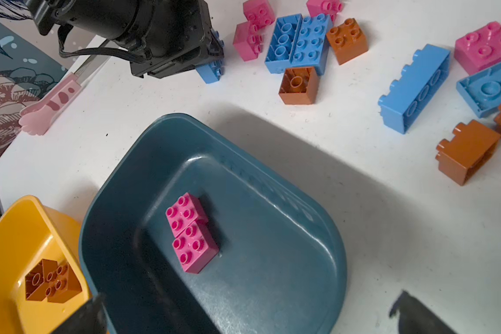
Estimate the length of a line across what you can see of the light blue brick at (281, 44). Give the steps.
True size ≈ 7.3 cm
Endpoints: (274, 73), (290, 15)
Apparent size = √((290 - 274)² + (73 - 15)²) = 60 px
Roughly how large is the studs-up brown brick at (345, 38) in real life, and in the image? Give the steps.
True size ≈ 3.5 cm
Endpoints: (339, 25), (355, 56)
Apparent size = √((355 - 339)² + (56 - 25)²) = 35 px
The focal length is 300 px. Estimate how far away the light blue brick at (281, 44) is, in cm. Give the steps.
Depth = focal length × true size / apparent size = 300 × 7.3 / 60 = 36.5 cm
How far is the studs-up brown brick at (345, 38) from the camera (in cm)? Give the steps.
Depth = focal length × true size / apparent size = 300 × 3.5 / 35 = 30.0 cm
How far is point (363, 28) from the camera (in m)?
0.320
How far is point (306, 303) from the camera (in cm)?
23.0
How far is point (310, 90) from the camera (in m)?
0.299
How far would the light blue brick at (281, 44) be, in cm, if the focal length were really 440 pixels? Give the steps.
Depth = focal length × true size / apparent size = 440 × 7.3 / 60 = 53.5 cm
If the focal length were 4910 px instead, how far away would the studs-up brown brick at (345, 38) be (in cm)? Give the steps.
Depth = focal length × true size / apparent size = 4910 × 3.5 / 35 = 491.0 cm
